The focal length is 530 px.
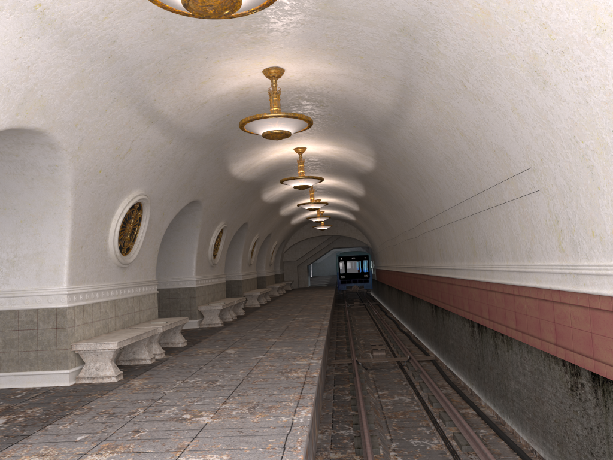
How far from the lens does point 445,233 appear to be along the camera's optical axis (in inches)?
398

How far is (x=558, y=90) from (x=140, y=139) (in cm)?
535

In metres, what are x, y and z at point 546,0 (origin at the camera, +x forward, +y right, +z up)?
(3.52, 1.59, 1.52)

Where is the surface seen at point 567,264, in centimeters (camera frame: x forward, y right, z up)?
(488, 240, -32)

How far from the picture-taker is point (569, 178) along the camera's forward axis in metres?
4.55

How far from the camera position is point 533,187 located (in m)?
5.36

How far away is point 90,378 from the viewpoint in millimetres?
6725

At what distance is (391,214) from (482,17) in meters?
11.9

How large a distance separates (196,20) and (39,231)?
3353 millimetres

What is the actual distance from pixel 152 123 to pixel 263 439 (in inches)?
186

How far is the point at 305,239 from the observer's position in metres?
31.9

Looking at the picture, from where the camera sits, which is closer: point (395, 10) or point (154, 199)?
point (395, 10)

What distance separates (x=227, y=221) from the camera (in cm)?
1479

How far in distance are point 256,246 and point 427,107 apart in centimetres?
1469

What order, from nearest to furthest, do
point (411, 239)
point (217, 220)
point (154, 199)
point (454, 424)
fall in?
point (454, 424) < point (154, 199) < point (217, 220) < point (411, 239)

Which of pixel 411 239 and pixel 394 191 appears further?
pixel 411 239

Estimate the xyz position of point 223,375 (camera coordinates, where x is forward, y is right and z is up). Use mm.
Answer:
(6734, -1052, -1849)

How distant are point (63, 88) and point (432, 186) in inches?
248

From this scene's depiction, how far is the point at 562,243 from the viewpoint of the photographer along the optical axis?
4985mm

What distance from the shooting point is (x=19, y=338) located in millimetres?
6723

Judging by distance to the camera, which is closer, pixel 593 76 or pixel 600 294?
pixel 593 76

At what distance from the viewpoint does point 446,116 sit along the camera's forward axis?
256 inches

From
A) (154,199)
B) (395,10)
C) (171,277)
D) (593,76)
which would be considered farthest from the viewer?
(171,277)
